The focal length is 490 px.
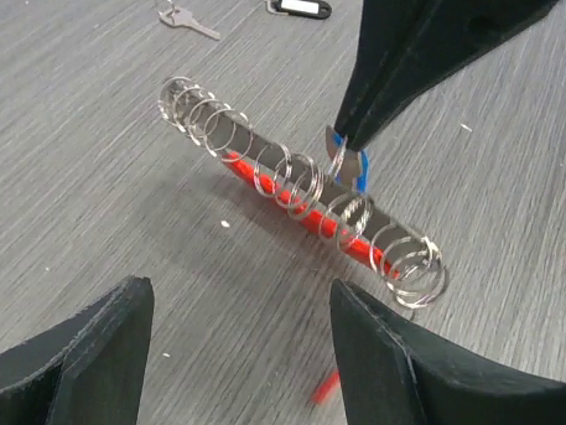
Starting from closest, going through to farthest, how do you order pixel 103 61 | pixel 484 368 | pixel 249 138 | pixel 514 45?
pixel 484 368 → pixel 249 138 → pixel 103 61 → pixel 514 45

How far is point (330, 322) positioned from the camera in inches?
9.47

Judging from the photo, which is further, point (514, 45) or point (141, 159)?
point (514, 45)

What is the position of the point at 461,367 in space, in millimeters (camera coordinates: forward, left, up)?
(83, -30, -26)

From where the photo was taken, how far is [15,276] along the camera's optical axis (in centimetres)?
23.3

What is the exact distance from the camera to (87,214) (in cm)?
26.0

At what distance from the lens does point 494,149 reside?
331 millimetres

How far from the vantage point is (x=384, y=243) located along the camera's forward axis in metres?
0.185

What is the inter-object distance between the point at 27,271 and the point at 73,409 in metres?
0.182

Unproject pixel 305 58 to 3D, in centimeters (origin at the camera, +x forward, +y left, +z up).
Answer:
(36.5, -1.6, 11.3)

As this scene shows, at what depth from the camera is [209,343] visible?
0.742 ft

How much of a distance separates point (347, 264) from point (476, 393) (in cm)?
20.0

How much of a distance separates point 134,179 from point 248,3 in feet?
0.666

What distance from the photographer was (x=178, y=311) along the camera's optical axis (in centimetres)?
23.4

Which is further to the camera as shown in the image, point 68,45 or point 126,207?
point 68,45

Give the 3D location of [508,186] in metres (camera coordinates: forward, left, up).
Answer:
(0.312, -0.140, 0.016)

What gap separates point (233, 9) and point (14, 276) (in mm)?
269

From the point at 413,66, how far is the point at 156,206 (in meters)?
0.173

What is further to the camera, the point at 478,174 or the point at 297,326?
the point at 478,174

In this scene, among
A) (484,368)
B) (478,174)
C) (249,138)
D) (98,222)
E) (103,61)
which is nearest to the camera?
(484,368)

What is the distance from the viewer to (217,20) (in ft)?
1.250

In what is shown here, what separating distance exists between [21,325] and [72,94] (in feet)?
0.531

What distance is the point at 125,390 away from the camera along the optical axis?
0.113 m
